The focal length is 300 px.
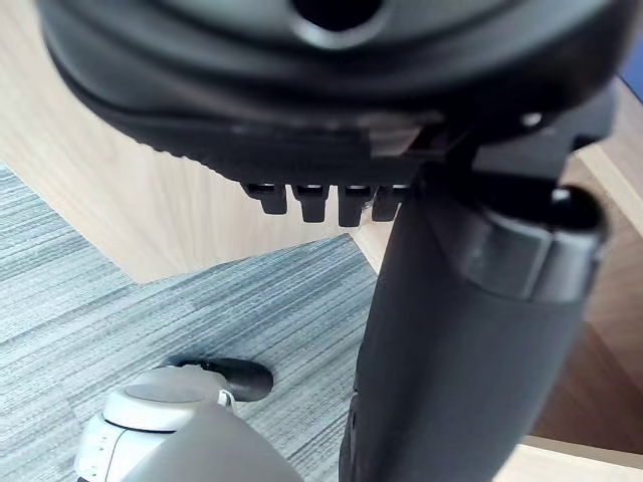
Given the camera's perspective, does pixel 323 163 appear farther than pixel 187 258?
No

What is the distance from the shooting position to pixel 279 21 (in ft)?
0.123

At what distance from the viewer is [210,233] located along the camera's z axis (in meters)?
0.430

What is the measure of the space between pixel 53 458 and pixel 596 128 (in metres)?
0.707

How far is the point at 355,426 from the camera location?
0.251 ft

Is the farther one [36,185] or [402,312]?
[36,185]

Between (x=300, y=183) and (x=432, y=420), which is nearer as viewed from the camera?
(x=432, y=420)

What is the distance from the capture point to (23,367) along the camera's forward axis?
481 mm

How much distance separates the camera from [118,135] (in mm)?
224

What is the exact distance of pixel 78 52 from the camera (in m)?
0.041

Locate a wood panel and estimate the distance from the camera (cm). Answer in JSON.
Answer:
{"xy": [131, 191], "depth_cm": 28.9}

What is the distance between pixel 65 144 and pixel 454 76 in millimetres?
277

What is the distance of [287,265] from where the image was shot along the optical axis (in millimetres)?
641

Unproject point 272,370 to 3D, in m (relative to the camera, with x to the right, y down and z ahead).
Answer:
(-0.115, 0.213, 0.568)

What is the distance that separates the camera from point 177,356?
0.538 meters

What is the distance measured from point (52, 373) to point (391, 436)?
0.653 metres

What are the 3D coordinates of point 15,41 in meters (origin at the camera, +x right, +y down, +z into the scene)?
(-0.162, -0.110, 0.145)

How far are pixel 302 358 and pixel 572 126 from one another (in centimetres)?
59.3
